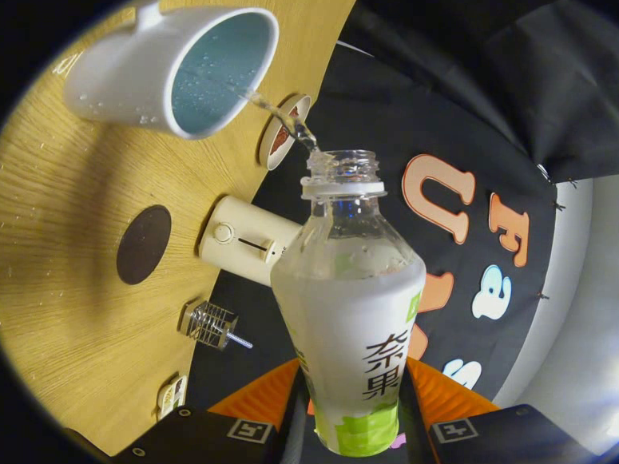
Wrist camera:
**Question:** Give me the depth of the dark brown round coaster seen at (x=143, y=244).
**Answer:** around 24.0 centimeters

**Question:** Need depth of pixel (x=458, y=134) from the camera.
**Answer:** around 85.2 centimeters

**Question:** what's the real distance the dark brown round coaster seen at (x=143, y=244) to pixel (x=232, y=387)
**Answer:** around 60.0 centimeters

